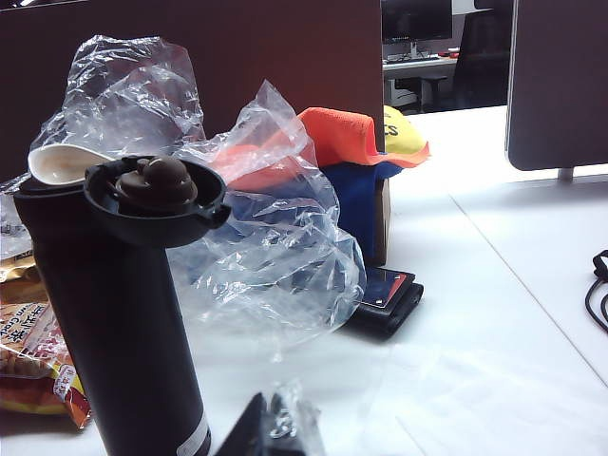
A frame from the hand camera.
Give me the side offset to the thermos located at (120, 314), measured from the fingertips. Answer in mm. Answer in a sentence.
Answer:
Measured left/right from the fingertips, the thermos located at (120, 314) sits 94 mm left.
What is the depth gap between the gripper fingertips and the thermos located at (120, 314), along the approach direction only? Answer in mm. Answer in a sentence.
Answer:
Along where the gripper points, the separation between its tips and the thermos located at (120, 314) is 108 mm.
